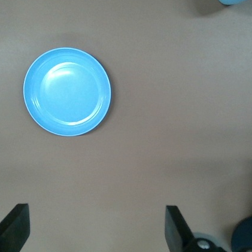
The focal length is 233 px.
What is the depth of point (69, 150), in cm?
57.5
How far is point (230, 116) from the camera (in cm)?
54.7
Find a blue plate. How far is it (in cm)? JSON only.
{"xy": [67, 91], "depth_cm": 54.3}
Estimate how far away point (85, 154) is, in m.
0.575
